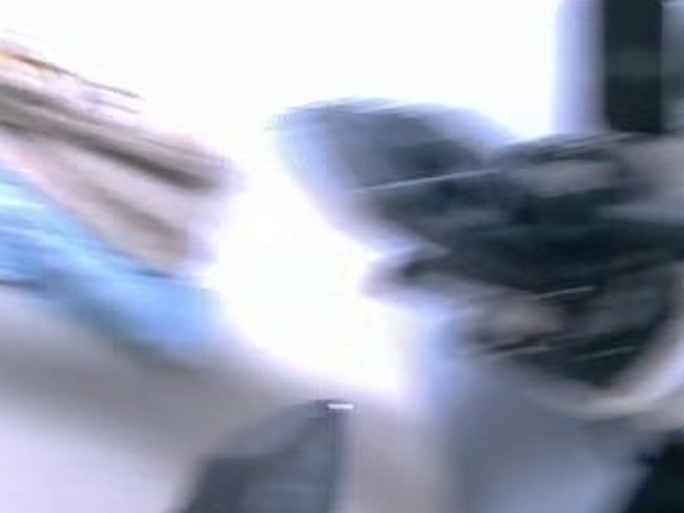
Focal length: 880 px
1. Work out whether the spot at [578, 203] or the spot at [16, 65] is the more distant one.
the spot at [16, 65]
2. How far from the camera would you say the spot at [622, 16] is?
about 23.0 cm
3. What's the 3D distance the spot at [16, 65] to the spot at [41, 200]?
about 4.7 cm
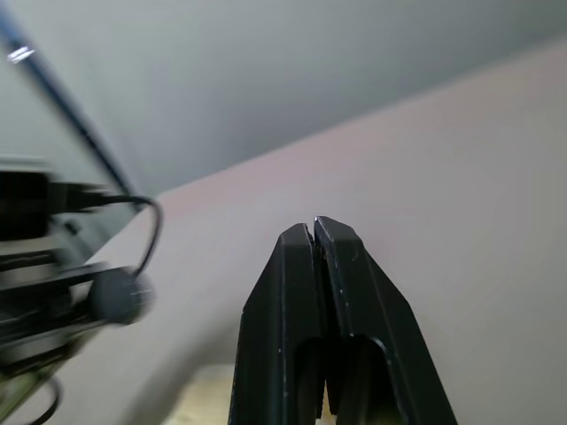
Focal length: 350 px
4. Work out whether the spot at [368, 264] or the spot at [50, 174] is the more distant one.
the spot at [50, 174]
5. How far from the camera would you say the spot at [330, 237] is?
about 7.8 cm
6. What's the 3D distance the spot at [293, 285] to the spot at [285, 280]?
about 0.2 cm
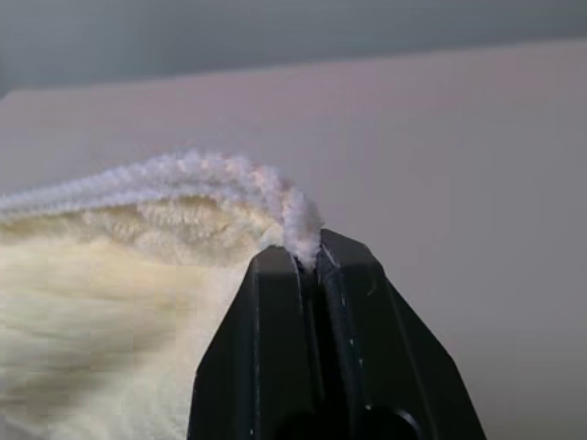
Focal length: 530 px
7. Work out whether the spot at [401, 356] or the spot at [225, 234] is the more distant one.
the spot at [225, 234]
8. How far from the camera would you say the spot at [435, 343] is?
about 6.8 cm
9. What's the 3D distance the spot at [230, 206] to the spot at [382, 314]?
about 4.1 cm
